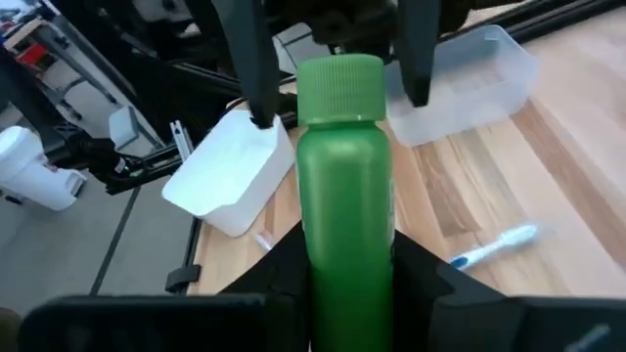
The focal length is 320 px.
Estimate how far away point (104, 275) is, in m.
1.805
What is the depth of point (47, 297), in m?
1.889
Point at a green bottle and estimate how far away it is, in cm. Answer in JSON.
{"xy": [344, 151], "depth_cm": 7.1}
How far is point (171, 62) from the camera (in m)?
0.497
